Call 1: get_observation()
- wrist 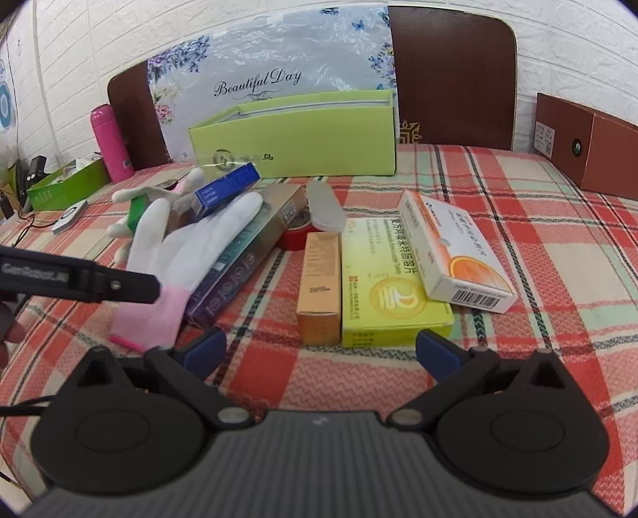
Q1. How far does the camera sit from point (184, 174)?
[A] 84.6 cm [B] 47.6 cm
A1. [B] 47.6 cm

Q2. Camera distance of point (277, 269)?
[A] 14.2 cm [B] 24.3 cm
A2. [B] 24.3 cm

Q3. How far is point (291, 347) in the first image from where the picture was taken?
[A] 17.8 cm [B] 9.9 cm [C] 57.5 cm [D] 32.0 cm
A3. [A] 17.8 cm

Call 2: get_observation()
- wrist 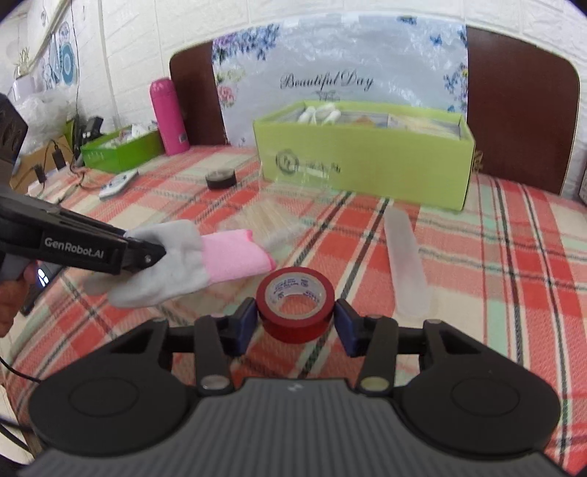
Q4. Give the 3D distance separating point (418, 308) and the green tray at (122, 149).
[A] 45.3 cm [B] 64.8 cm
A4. [B] 64.8 cm

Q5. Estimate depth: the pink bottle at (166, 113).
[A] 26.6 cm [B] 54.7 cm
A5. [B] 54.7 cm

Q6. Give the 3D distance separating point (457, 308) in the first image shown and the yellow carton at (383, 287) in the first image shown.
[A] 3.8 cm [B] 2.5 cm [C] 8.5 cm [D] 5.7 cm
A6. [D] 5.7 cm

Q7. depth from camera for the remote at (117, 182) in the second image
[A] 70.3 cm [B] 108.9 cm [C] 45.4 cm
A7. [C] 45.4 cm

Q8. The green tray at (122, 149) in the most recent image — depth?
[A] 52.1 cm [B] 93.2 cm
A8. [A] 52.1 cm

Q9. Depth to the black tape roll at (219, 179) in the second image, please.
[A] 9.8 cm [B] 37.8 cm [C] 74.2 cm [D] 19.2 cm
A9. [B] 37.8 cm

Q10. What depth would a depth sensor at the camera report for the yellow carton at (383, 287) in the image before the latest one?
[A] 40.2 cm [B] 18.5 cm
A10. [B] 18.5 cm

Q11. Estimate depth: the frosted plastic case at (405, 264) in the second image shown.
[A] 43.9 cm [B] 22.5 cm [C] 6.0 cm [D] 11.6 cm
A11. [B] 22.5 cm

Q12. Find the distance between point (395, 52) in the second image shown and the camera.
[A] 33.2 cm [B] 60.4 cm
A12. [A] 33.2 cm

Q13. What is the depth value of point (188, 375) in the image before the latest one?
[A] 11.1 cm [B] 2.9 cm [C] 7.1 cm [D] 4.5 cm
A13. [C] 7.1 cm

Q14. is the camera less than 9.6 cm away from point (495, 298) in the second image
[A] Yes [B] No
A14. [B] No

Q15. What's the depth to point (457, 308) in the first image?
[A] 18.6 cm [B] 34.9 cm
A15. [A] 18.6 cm

